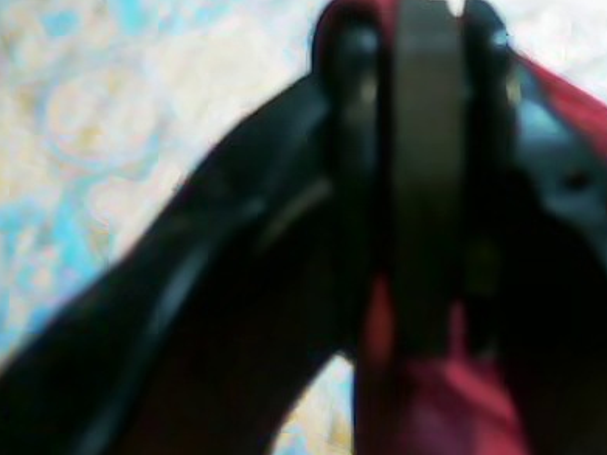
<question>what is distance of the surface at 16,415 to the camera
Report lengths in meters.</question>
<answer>0.065</answer>
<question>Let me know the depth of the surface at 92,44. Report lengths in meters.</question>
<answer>0.617</answer>
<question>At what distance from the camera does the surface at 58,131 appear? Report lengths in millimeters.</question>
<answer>569</answer>
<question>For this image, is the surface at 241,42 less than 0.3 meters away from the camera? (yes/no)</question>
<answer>No.</answer>
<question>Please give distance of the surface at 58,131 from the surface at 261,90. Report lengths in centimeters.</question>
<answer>13.7</answer>
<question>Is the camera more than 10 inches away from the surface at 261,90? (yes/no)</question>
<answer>Yes.</answer>
